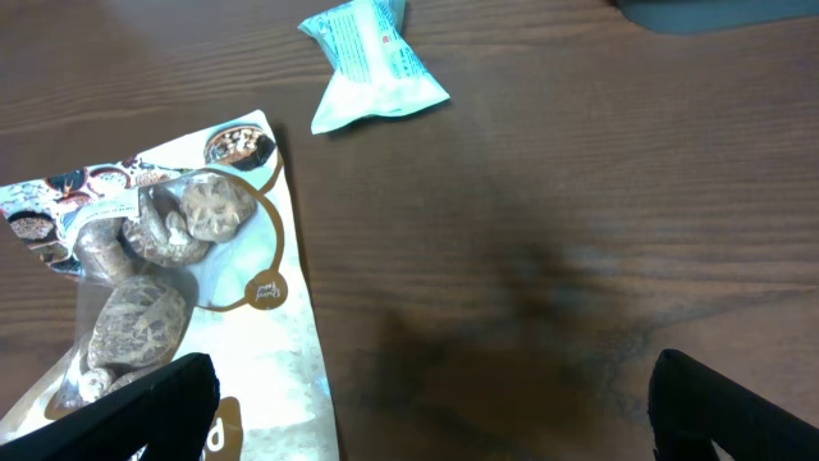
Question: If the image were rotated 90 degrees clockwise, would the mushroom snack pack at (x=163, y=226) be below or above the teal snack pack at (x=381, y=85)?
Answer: Above

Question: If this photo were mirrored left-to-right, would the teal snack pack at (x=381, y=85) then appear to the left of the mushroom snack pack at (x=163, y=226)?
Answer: Yes

